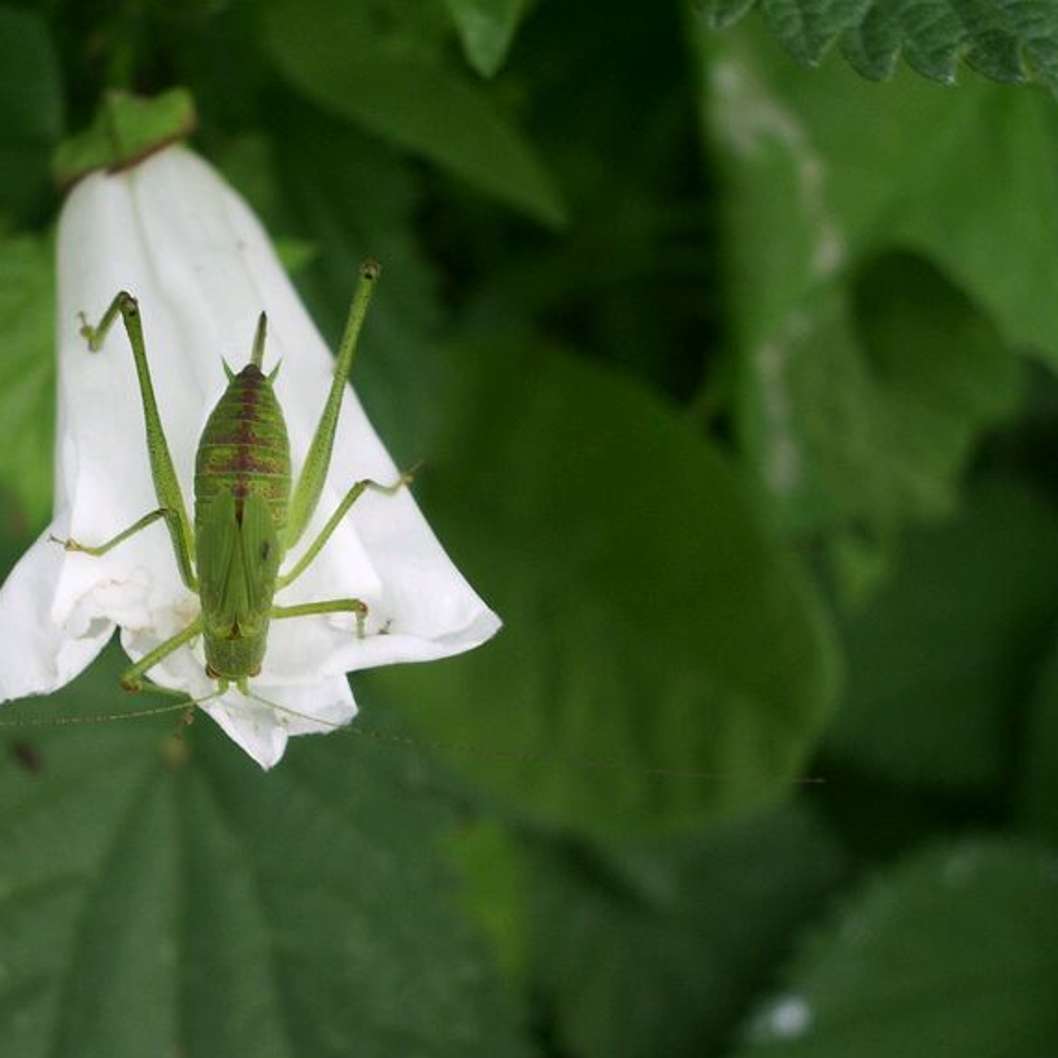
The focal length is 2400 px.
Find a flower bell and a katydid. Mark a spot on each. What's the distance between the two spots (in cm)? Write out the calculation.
Flower bell: at (115, 479), depth ≈ 13.7 cm
Katydid: at (241, 502), depth ≈ 14.1 cm
Offset in the image plane ≈ 0.7 cm
Depth offset = 14.1 - 13.7 = 0.4 cm
Total distance = sqrt(offset in the image plane^2 + depth offset^2) = sqrt(0.7^2 + 0.4^2) = 0.8 cm
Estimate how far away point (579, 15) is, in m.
0.209
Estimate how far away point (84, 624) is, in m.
0.133
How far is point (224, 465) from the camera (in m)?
0.140
